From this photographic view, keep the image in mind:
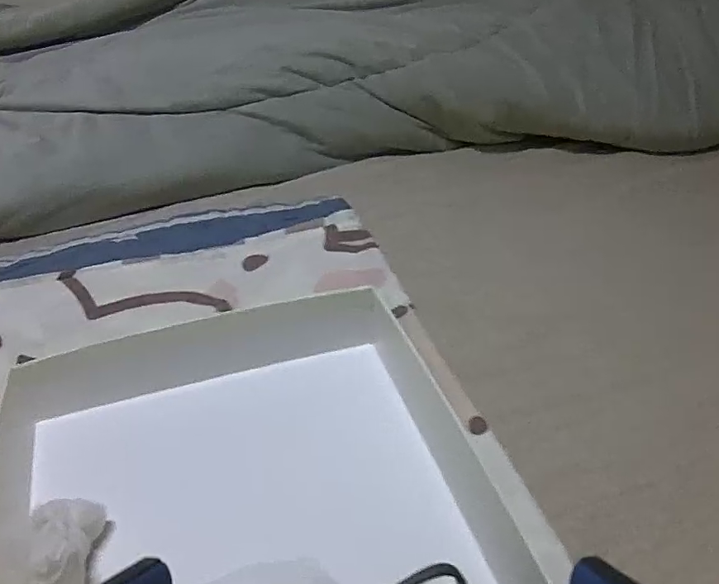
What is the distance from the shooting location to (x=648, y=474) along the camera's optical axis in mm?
380

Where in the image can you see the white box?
(430, 367)

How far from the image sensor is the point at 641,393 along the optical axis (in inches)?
17.62

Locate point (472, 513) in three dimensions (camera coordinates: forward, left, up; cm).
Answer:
(32.7, -6.4, -12.4)

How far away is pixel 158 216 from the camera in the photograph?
0.693 metres

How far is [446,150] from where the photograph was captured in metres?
0.840

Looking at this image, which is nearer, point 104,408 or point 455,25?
point 104,408

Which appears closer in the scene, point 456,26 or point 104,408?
point 104,408

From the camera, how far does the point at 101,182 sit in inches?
26.71

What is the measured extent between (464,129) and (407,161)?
0.314 ft

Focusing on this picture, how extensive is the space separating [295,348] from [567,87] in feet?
2.009

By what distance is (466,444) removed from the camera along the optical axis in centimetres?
32.8

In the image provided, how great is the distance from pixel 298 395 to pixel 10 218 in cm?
47.1

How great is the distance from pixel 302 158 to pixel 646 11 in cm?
67.2

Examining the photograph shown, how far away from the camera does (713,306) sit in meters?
0.549

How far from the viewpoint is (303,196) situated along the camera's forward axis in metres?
0.716

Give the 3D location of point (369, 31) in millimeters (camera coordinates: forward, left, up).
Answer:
(794, -11, 361)

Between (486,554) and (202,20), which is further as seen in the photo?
(202,20)
